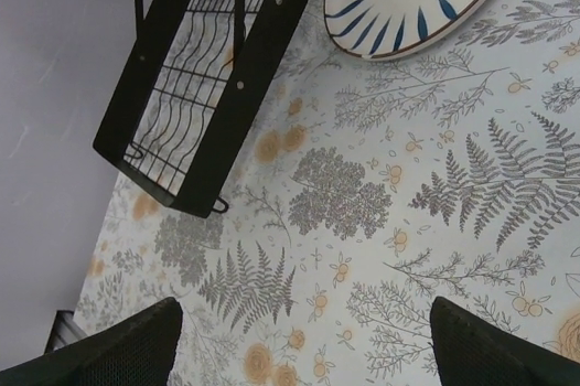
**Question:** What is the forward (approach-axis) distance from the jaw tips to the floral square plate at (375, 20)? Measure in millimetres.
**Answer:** 353

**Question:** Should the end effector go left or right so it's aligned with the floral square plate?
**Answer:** right

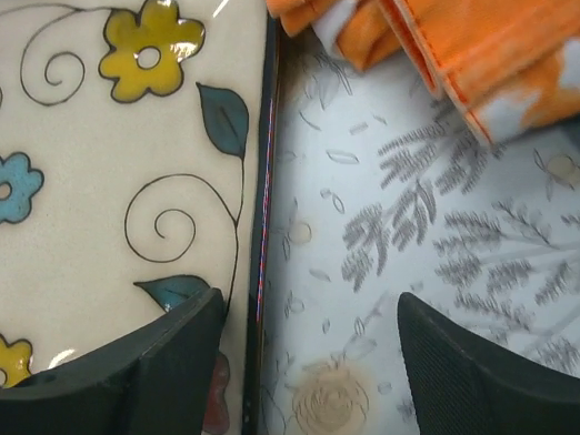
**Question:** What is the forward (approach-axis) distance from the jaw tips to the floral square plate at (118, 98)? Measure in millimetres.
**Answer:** 84

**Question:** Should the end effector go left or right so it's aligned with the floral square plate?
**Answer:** left

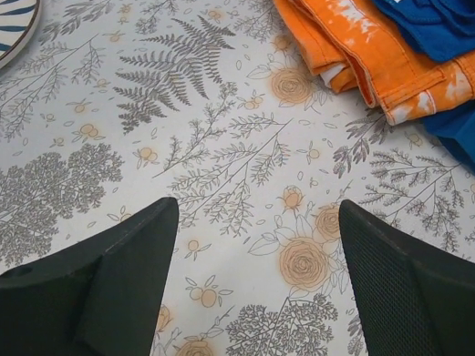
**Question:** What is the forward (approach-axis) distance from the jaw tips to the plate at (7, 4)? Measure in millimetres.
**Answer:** 277

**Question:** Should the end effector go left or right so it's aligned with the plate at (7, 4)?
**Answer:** left

